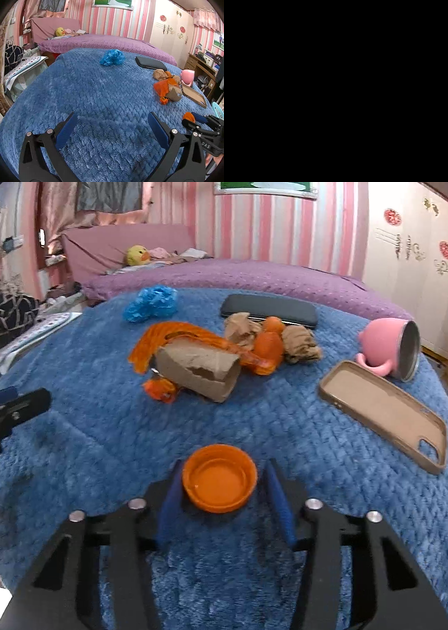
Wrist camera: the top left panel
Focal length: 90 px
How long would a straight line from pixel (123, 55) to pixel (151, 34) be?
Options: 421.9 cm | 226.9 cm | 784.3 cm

226.9 cm

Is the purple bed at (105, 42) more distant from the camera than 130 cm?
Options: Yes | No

No

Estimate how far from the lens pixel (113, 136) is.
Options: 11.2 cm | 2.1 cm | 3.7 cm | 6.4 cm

11.2 cm

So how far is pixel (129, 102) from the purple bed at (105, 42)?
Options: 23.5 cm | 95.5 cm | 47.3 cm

95.5 cm

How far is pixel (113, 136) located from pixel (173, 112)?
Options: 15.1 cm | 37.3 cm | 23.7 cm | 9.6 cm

15.1 cm

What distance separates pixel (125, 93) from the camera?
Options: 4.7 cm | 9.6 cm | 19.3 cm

19.3 cm

